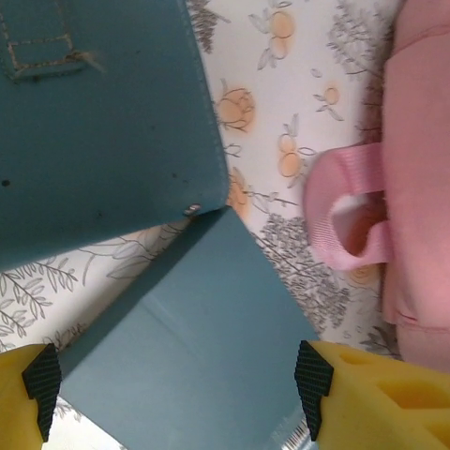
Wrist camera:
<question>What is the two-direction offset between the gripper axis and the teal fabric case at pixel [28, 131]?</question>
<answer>4.2 centimetres left, 5.1 centimetres up</answer>
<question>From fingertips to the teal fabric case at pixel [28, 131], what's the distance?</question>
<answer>approx. 7.4 centimetres</answer>
